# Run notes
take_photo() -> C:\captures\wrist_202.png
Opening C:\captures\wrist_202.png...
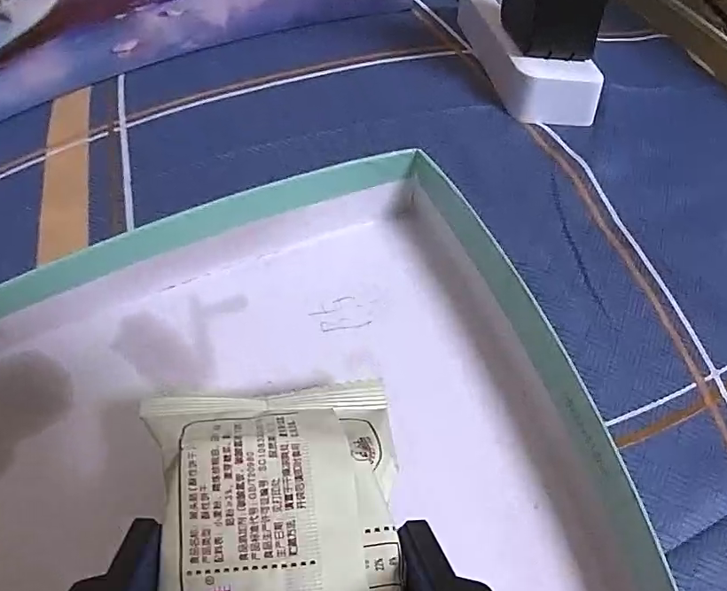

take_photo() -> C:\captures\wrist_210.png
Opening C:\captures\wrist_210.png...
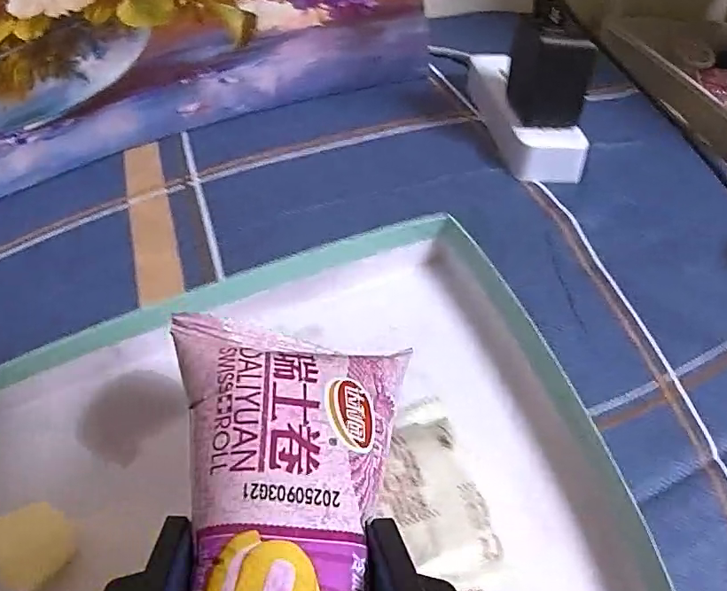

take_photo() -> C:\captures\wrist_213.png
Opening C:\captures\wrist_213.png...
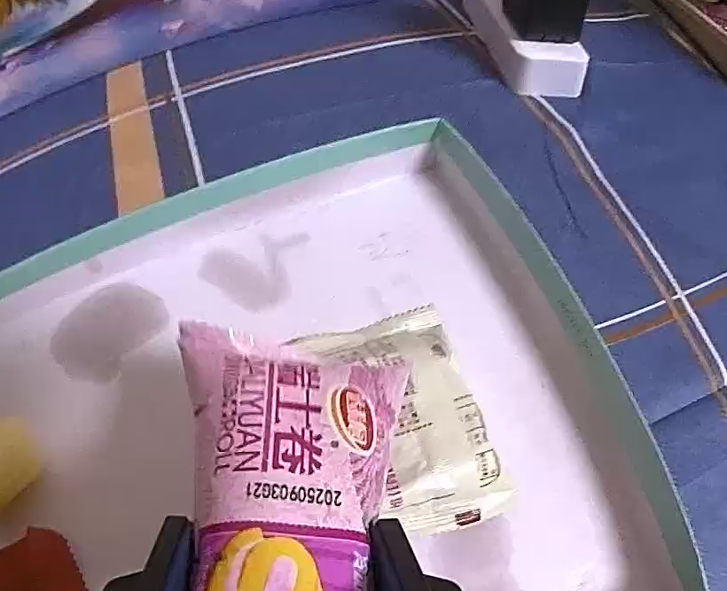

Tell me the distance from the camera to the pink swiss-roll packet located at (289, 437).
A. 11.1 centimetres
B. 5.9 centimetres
A
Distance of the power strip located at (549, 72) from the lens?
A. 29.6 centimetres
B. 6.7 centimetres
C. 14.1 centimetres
A
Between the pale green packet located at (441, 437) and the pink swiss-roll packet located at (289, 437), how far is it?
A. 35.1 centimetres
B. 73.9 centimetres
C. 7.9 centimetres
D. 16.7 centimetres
C
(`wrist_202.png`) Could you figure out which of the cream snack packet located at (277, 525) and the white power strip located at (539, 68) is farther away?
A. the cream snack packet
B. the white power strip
B
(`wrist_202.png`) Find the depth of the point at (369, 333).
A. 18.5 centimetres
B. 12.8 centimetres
A
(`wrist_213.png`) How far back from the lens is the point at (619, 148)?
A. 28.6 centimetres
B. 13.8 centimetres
A
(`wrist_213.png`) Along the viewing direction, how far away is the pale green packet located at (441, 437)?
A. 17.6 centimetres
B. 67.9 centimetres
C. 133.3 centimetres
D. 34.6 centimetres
A
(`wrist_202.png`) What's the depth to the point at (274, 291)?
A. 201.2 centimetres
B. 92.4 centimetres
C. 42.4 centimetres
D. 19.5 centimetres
D
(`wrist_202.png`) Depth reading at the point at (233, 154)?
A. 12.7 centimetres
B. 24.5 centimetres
B
